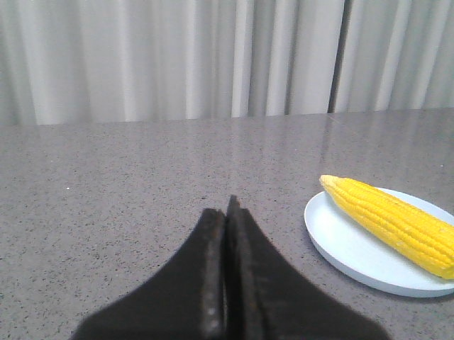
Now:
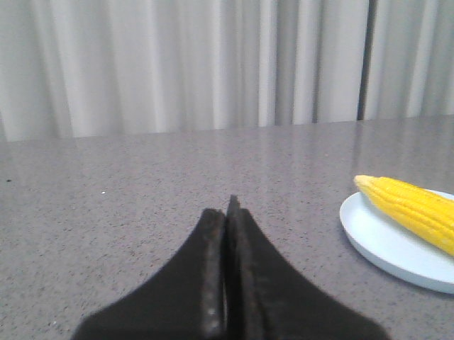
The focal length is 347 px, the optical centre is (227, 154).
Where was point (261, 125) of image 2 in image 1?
[234, 115]
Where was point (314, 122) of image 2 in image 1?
[286, 113]
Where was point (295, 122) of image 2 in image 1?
[267, 114]
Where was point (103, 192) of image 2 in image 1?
[67, 188]
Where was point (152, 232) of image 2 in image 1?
[118, 233]
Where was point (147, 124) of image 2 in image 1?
[116, 112]
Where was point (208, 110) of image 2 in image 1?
[179, 99]
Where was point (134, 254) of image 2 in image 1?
[99, 257]
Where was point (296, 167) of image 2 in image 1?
[265, 162]
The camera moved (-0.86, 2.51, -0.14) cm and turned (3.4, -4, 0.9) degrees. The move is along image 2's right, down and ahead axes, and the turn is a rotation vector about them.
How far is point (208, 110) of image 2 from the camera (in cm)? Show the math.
Match in image 1: (179, 99)
Lens distortion: small
Without the rotation = (179, 99) rotated by (-3.4, 4, -0.9) degrees = (203, 121)
Parallax in y = 121 - 110 = 11 px
Pixels from centre = 121 - 154 = -33 px
Depth = (focal length × move down - pixels from centre × move ahead) / parallax = (347 × 2.51 - (-33) × (-0.14)) / 11 = (870.97 - 4.62) / 11 = 866.35 / 11 = 78.8 cm
